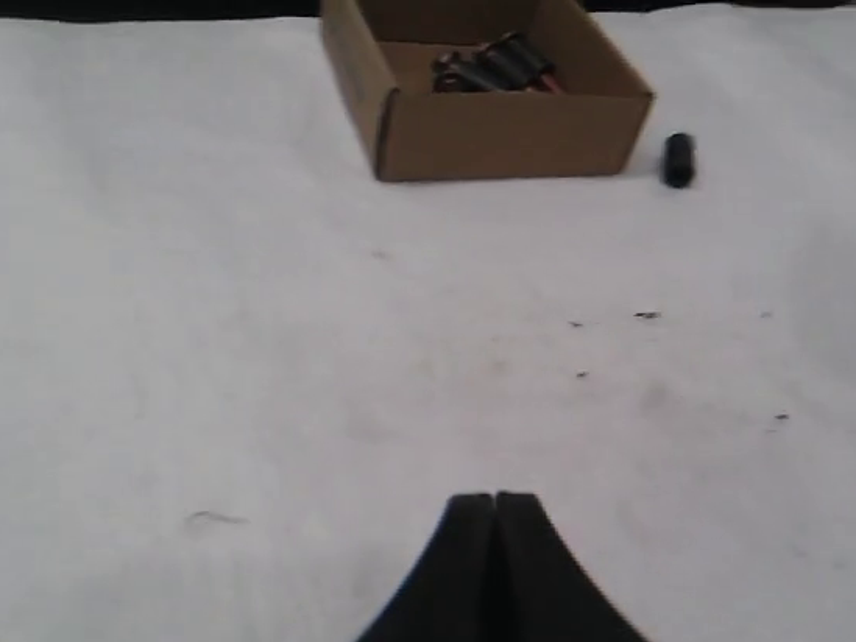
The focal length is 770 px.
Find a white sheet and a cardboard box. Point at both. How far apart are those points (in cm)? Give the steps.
White sheet: at (287, 343), depth: about 30.9 cm
Cardboard box: at (418, 133), depth: about 38.1 cm
Offset in the image plane: about 11.4 cm
Depth offset = 38.1 - 30.9 = 7.2 cm
Distance = sqrt(offset in the image plane^2 + depth offset^2) = sqrt(11.4^2 + 7.2^2) = 13.5 cm
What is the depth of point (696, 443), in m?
0.321
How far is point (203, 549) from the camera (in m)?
0.243
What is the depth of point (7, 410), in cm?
26.1
